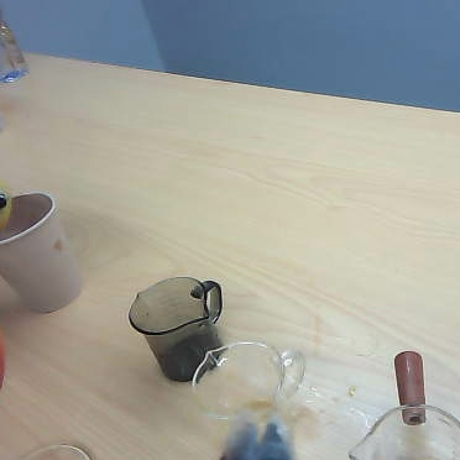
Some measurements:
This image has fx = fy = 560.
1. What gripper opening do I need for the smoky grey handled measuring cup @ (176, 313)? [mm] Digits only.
68
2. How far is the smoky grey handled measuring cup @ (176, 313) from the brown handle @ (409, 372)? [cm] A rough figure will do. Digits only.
19
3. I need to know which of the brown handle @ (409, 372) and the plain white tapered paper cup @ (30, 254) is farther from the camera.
plain white tapered paper cup
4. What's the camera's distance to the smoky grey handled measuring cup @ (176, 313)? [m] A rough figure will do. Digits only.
0.44
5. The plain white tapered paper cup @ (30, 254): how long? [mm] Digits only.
94
